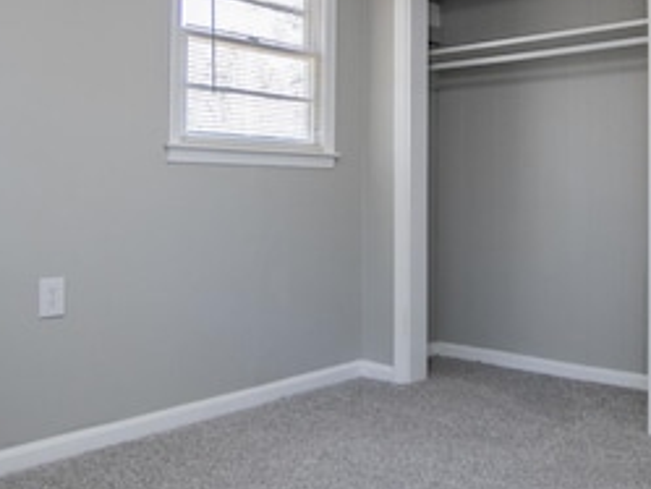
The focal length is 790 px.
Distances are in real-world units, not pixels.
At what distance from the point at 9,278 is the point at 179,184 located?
0.75 m

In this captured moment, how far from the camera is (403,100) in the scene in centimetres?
382

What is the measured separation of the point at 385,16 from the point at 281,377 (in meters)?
1.82

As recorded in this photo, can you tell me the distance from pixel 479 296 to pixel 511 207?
20.8 inches

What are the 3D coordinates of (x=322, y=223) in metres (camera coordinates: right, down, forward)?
(0.00, -0.11, 3.82)

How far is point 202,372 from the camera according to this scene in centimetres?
332

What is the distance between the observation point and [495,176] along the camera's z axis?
4.24 meters

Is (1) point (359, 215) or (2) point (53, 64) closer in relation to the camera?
(2) point (53, 64)

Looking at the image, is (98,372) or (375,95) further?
(375,95)

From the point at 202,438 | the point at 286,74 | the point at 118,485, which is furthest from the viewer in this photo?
the point at 286,74

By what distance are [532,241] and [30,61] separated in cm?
258

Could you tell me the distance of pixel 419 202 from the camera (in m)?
3.88

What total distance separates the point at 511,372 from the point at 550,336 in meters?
0.28

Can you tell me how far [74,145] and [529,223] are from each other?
2.34 meters

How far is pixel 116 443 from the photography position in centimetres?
302

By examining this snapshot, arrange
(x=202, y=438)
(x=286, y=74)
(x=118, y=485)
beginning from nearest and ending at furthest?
1. (x=118, y=485)
2. (x=202, y=438)
3. (x=286, y=74)

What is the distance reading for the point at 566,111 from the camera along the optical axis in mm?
3927

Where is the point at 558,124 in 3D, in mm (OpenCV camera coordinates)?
(1199, -621, 3966)

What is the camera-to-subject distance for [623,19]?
145 inches

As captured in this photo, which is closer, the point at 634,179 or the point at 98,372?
the point at 98,372

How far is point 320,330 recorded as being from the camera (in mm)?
3839

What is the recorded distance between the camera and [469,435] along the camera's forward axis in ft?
10.0

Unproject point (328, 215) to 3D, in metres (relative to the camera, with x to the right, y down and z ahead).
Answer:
(0.02, -0.15, 3.85)
